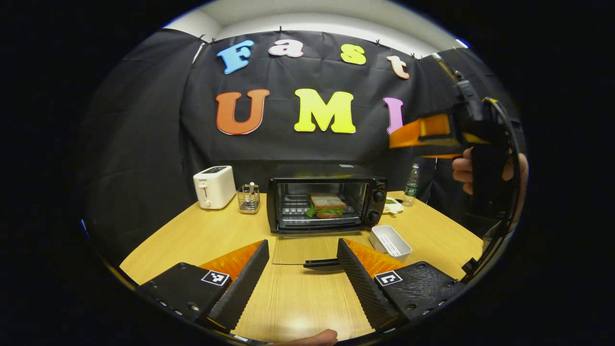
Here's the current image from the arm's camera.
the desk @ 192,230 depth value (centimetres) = 35.2
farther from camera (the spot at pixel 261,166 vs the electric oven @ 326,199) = spot at pixel 261,166
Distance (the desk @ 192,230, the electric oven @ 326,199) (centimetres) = 44.9
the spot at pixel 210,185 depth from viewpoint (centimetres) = 47.2
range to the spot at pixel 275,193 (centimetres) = 36.7
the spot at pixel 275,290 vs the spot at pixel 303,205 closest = spot at pixel 275,290
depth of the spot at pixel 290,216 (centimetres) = 42.6
